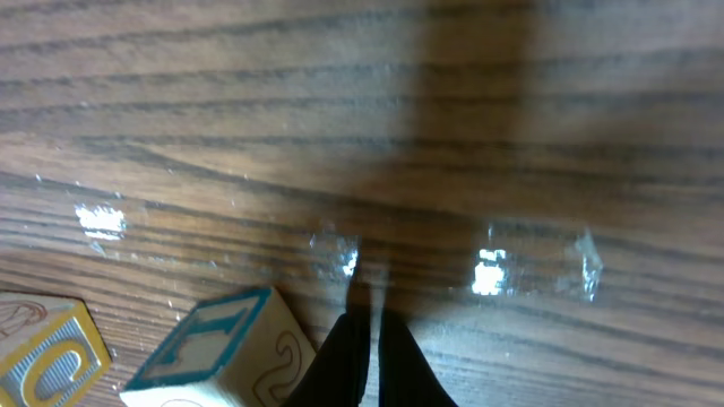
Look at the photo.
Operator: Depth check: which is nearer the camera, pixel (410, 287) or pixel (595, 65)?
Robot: Pixel (595, 65)
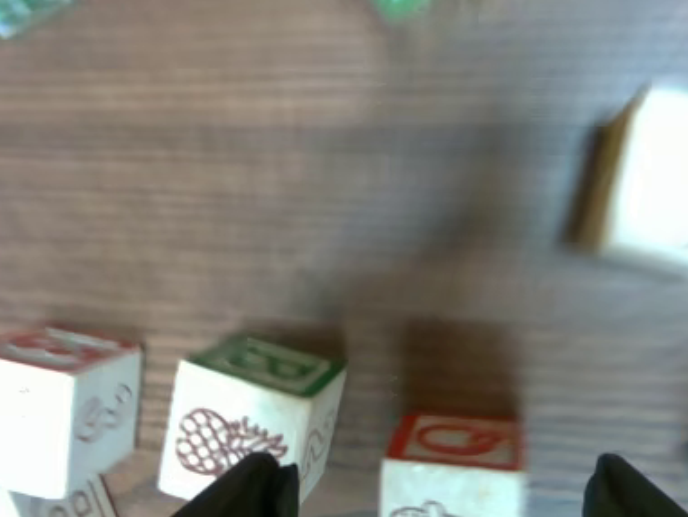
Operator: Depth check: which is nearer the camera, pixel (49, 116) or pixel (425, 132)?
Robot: Pixel (425, 132)
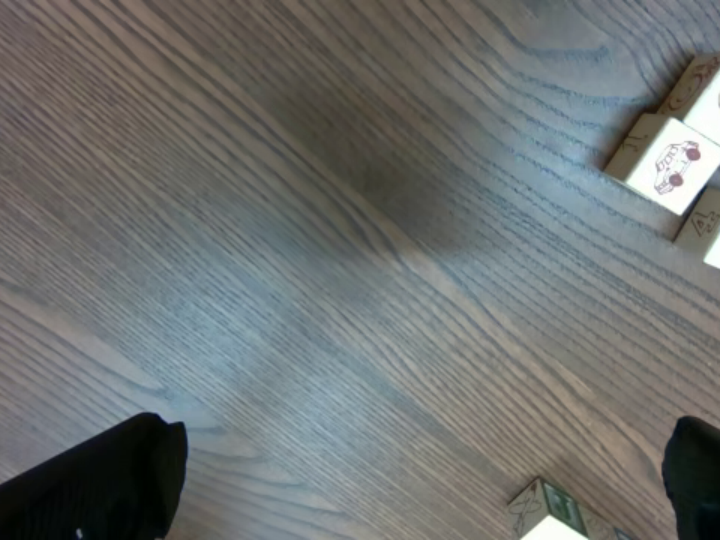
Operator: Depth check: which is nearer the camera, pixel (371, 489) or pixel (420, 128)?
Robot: Pixel (420, 128)
